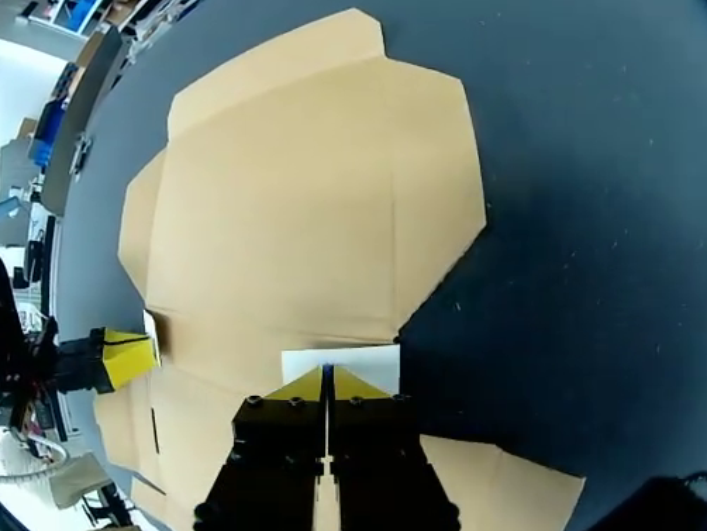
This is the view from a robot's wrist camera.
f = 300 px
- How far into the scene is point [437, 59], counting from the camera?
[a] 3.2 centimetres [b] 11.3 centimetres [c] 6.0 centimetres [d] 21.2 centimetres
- b
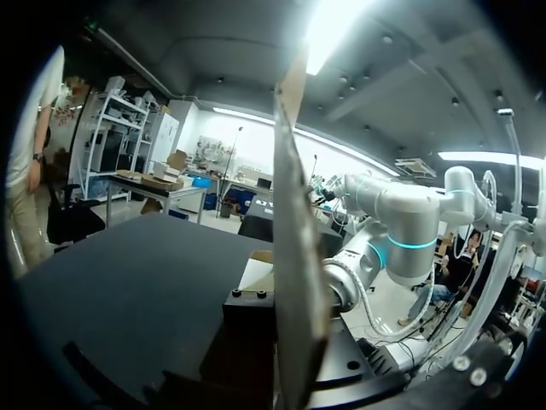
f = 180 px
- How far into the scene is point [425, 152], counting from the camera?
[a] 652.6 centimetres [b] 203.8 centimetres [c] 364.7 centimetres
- c
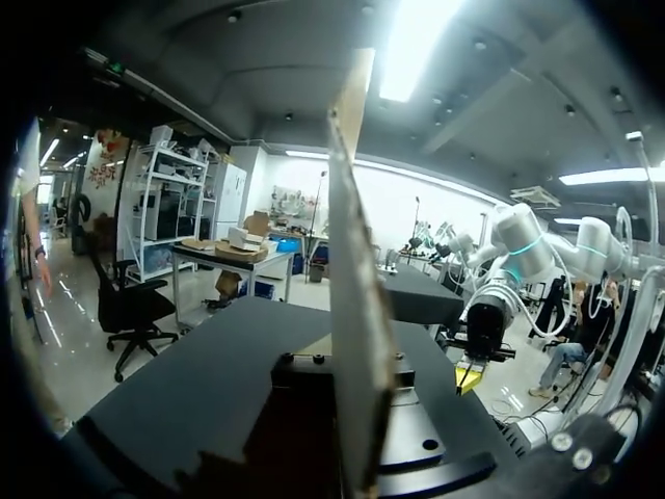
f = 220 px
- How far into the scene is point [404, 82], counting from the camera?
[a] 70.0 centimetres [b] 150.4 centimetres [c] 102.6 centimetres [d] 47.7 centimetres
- b
